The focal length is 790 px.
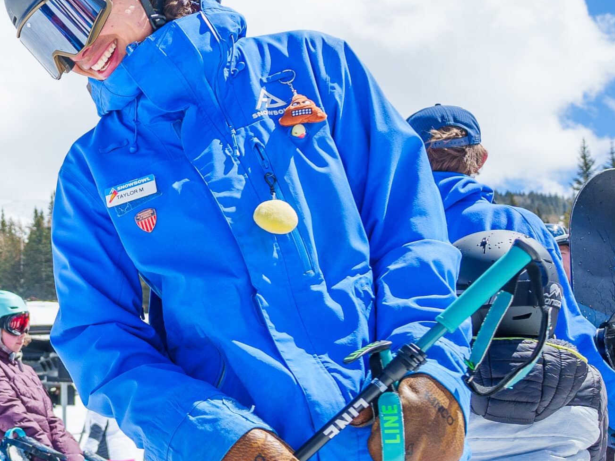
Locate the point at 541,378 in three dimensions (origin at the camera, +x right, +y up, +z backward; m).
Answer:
(0.67, -0.42, -2.20)

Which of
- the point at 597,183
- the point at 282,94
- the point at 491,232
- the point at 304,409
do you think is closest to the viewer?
the point at 304,409

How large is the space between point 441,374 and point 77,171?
938 mm

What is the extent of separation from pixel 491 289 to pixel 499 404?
35.4 inches

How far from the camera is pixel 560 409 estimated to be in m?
2.34

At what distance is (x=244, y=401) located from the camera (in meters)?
1.51

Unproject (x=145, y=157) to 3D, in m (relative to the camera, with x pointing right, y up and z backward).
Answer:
(-0.34, 0.15, -1.69)

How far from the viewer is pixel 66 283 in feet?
5.63

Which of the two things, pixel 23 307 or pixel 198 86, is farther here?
pixel 23 307

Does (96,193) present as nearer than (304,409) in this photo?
No

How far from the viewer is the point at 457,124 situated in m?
3.28

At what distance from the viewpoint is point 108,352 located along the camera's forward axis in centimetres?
160

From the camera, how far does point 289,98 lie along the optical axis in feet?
5.53

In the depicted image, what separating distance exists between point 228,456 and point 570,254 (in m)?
3.78

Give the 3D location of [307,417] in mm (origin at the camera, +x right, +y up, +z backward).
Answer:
(0, -342, -1429)

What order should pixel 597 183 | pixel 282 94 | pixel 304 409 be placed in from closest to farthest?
pixel 304 409 < pixel 282 94 < pixel 597 183

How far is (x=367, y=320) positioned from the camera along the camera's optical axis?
1.54 metres

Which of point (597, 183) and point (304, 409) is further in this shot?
point (597, 183)

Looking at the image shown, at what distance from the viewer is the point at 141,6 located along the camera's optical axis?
6.08 ft

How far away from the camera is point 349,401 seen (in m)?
1.47

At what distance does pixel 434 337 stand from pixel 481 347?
332 mm

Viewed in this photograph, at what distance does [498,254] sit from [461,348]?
35.5 inches

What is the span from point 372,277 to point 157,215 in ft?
1.50
